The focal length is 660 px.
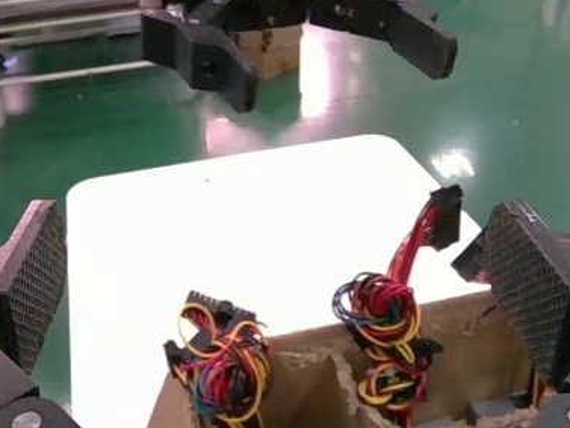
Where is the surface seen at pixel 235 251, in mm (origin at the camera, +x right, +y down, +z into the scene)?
(-73, 53, 932)

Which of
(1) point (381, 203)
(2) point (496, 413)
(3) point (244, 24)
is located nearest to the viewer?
(3) point (244, 24)

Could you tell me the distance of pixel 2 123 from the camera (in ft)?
8.476

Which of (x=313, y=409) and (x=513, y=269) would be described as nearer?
(x=513, y=269)

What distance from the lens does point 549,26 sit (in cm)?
337.0

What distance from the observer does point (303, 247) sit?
937mm

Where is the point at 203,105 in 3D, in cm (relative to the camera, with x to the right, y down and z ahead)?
(-34.6, -45.6, 272.2)

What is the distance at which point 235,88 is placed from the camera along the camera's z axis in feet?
0.796

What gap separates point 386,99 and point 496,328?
235.7 cm

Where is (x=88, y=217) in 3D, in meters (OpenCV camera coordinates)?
(-0.305, 0.004, 0.998)

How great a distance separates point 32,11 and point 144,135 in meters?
0.749

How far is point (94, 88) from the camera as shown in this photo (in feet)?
9.397

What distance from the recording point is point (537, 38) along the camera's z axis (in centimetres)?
325.0

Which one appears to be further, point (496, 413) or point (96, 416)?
point (96, 416)

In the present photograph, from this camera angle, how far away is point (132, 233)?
3.161ft

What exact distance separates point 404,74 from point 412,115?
39.4 centimetres

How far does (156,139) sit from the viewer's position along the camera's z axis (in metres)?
2.479

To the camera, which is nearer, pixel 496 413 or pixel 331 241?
pixel 496 413

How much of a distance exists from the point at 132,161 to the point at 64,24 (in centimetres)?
82.6

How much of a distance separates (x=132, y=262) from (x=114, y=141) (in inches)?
65.00

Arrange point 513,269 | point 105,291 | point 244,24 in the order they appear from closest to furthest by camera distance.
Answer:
point 513,269 < point 244,24 < point 105,291

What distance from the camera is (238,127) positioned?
2549mm

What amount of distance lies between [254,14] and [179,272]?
1.982 feet
